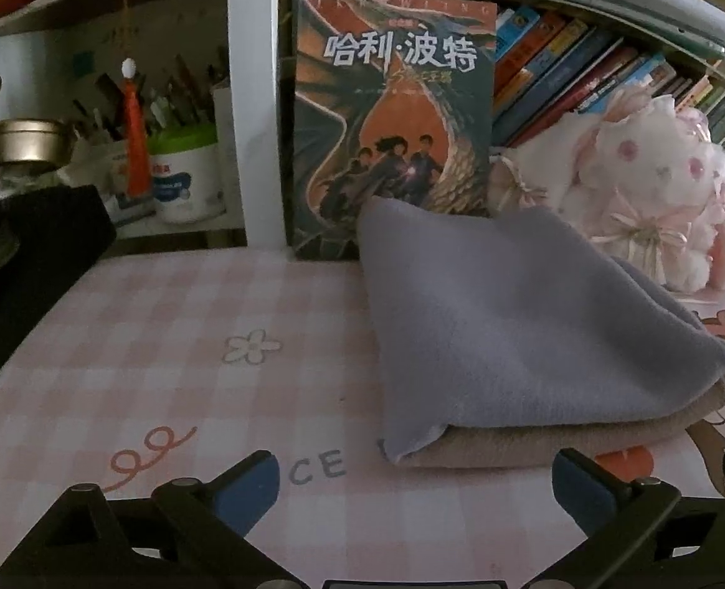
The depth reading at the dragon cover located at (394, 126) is 361 mm.
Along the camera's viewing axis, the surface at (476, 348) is 203 mm out.
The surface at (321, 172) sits 383 mm from the camera.
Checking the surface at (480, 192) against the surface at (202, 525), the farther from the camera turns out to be the surface at (480, 192).
